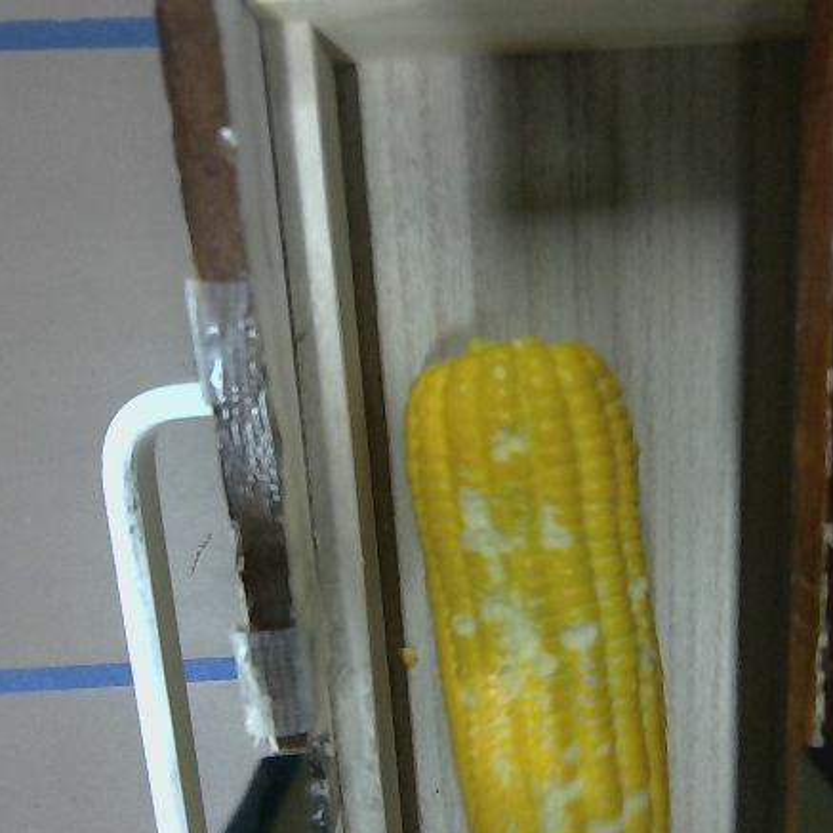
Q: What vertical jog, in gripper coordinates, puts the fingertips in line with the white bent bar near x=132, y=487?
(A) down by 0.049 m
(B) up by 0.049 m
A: B
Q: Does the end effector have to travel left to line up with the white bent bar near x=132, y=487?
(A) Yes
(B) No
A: A
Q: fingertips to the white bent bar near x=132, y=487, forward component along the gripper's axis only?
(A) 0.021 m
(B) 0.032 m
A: B
